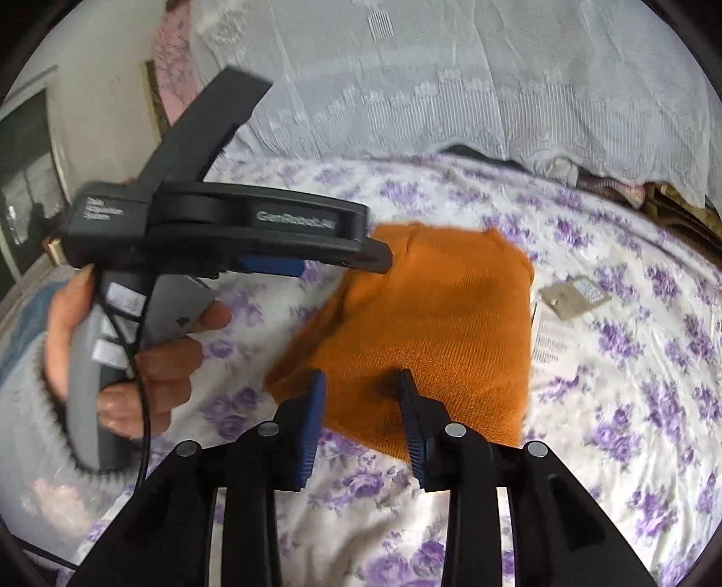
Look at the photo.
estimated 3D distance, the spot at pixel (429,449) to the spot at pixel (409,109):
0.62 m
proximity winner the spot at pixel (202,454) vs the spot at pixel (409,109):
the spot at pixel (202,454)
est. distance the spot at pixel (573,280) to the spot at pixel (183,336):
0.34 m
